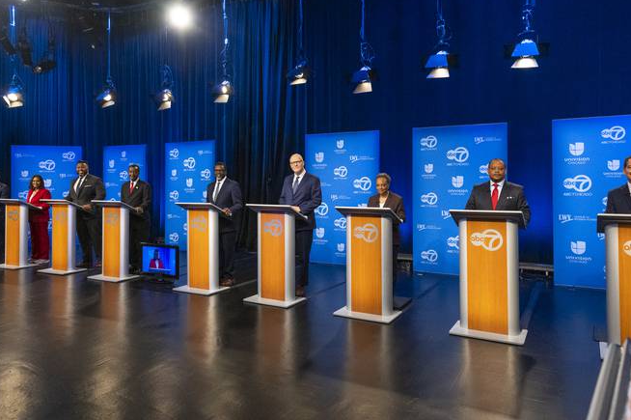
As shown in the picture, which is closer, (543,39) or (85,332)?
(85,332)

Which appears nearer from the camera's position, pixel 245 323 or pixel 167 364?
pixel 167 364

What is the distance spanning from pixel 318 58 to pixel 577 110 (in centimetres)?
450

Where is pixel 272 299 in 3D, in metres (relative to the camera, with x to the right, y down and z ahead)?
(-0.49, 1.02, 4.99)

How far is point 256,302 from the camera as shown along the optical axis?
497cm

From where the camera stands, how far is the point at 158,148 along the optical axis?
1021cm

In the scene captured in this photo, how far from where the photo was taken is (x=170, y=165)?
959 cm

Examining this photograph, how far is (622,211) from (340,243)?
4.49 metres

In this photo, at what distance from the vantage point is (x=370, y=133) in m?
7.29

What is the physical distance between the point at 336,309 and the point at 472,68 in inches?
181

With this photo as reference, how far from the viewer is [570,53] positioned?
6.20m

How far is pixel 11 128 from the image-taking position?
35.3 ft

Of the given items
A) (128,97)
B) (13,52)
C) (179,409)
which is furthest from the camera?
(128,97)

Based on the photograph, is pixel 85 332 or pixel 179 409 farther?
pixel 85 332

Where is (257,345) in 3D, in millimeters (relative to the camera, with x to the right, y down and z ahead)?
(-483, 1120, 3653)

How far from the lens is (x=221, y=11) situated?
9526mm

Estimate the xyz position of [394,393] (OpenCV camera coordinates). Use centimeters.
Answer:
(50, 116, 276)

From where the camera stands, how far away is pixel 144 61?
10488 millimetres

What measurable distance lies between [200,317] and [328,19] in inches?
241

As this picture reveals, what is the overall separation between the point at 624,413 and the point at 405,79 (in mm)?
7289

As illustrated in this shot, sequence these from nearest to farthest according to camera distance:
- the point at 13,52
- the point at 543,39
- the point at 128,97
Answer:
1. the point at 543,39
2. the point at 13,52
3. the point at 128,97

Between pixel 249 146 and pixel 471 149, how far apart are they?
4.51 metres

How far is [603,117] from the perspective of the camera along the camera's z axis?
5590mm
